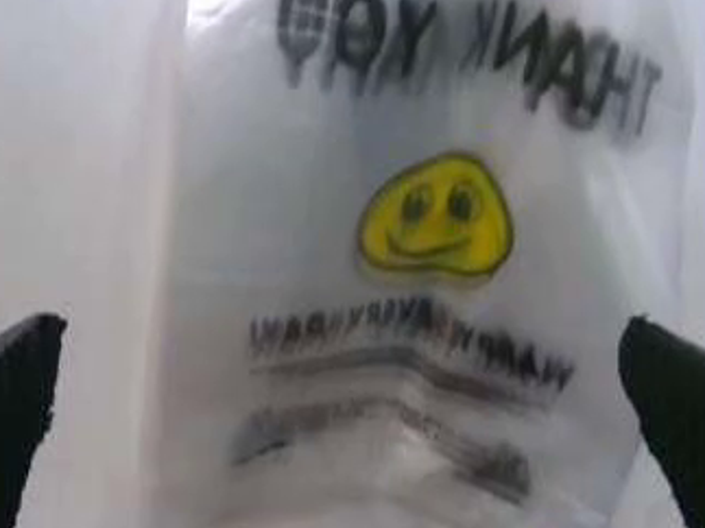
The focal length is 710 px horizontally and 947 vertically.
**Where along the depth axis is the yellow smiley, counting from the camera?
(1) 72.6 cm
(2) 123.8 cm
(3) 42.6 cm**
(3)

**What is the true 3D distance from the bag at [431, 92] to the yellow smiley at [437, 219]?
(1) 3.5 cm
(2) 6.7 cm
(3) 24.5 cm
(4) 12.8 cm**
(2)

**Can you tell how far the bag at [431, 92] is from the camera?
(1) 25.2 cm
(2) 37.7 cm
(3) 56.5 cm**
(2)

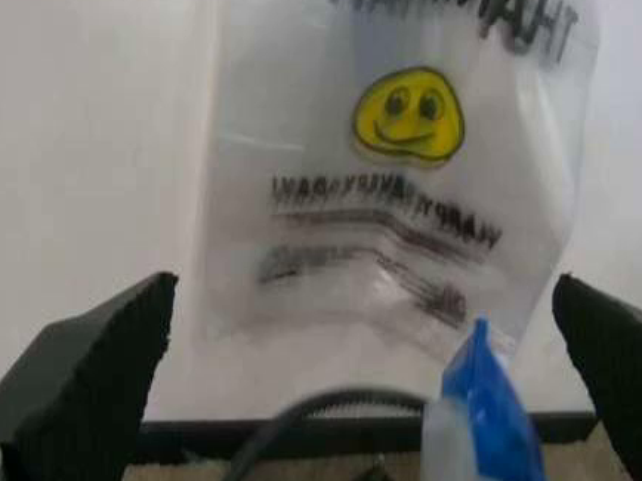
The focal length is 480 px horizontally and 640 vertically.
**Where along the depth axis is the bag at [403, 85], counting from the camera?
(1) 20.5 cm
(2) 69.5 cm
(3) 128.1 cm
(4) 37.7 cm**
(4)

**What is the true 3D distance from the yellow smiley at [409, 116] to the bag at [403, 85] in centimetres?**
2.6 cm.

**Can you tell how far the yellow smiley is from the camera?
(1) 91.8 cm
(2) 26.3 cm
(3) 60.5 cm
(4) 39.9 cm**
(4)

